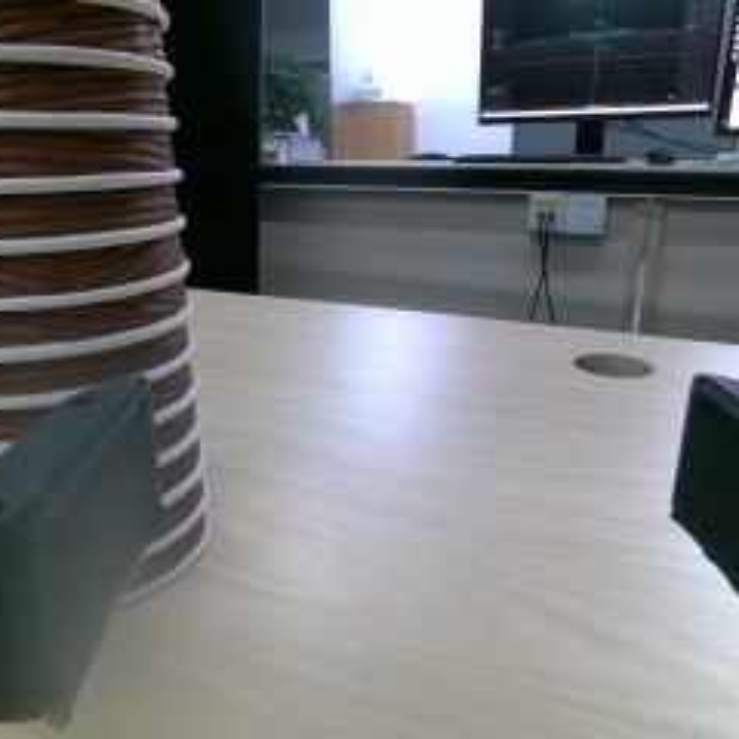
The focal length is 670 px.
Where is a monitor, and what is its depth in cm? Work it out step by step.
Position in the image: (592, 63)
Edge pixels: (481, 76), (712, 76)
Size in the image = 712 - 481 = 231 px
Actual size ≈ 56.9 cm
Depth = focal length × actual size / size in the image = 670 × 56.9 / 231 = 165.0 cm
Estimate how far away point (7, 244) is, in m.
0.167
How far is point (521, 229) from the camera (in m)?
1.557
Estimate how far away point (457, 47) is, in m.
4.044
